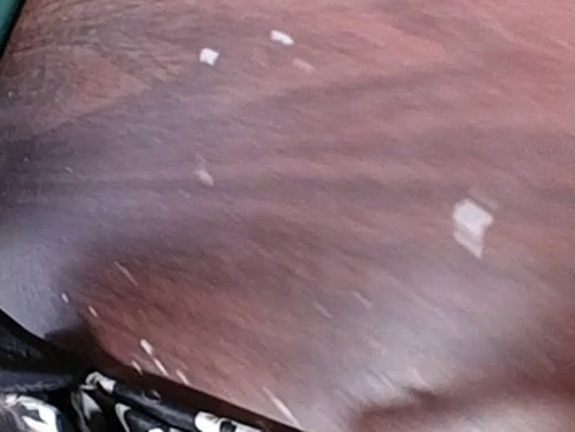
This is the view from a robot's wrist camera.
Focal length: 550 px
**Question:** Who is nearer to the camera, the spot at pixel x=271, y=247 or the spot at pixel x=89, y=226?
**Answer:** The spot at pixel x=271, y=247.

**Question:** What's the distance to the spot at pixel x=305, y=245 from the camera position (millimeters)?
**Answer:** 100 millimeters.

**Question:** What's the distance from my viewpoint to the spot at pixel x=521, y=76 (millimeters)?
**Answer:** 69 millimeters.

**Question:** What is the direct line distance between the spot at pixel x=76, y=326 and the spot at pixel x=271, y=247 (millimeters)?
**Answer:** 103 millimeters.

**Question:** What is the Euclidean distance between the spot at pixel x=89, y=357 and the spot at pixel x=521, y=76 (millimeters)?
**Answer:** 157 millimeters.

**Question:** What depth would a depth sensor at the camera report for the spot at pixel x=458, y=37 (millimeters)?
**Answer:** 75 millimeters.

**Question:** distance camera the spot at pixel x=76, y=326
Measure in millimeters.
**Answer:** 175 millimeters.

